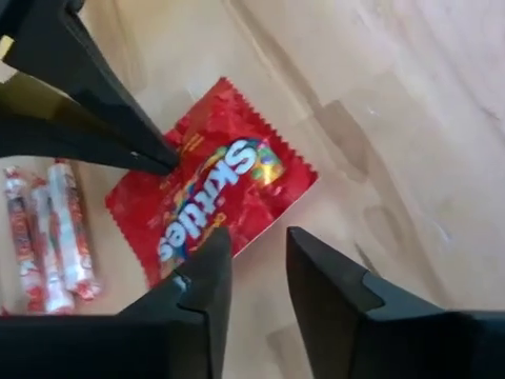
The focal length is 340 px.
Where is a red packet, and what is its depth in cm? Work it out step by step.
Pixel: (241, 177)
Edge pixels: (137, 256), (270, 128)
Size in the image = √((270 - 137)² + (256 - 128)²) = 185 px
Actual size ≈ 8.0 cm
Depth = focal length · actual size / size in the image = 340 · 8.0 / 185 = 14.7 cm
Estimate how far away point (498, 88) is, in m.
0.109
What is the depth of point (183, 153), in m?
0.154
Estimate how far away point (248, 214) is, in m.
0.130
